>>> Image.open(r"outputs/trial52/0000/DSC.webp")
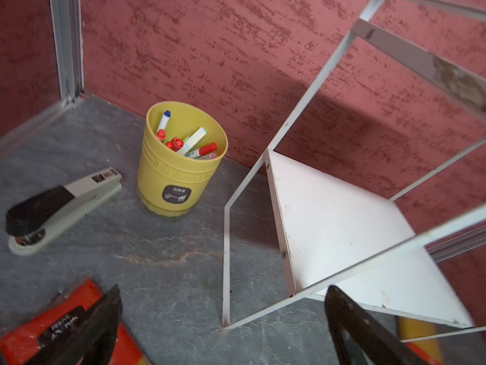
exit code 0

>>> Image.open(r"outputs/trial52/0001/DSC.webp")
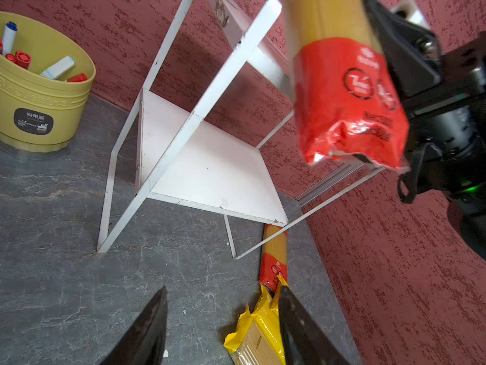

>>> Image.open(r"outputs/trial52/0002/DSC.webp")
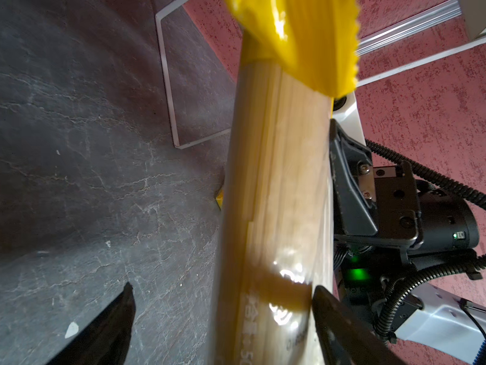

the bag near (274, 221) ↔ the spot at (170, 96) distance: 290 millimetres
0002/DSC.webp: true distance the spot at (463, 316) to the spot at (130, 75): 442 millimetres
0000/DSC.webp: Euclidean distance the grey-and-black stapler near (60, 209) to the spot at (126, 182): 126 millimetres
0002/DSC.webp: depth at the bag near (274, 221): 79 millimetres
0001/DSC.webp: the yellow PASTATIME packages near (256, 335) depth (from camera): 382 millimetres
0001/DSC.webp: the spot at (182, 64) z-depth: 476 millimetres
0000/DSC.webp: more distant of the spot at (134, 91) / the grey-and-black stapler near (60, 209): the spot at (134, 91)
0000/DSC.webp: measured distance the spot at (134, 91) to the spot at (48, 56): 159 millimetres
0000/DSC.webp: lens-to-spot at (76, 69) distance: 419 millimetres
